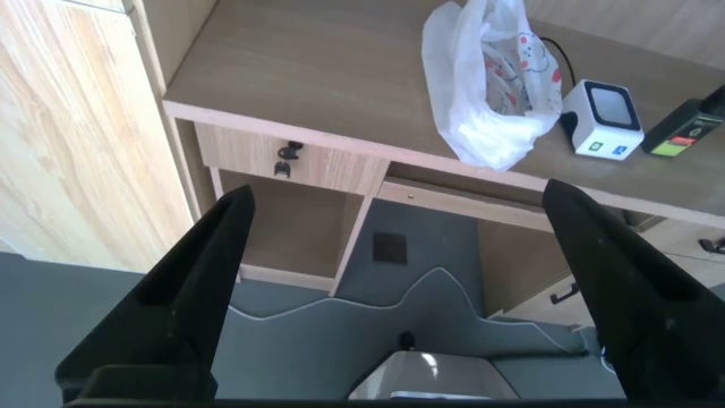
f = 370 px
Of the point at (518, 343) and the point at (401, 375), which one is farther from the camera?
The point at (518, 343).
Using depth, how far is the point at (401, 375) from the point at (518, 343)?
0.501 meters.
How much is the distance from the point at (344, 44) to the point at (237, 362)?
0.797 meters.
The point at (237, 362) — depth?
0.952 meters.
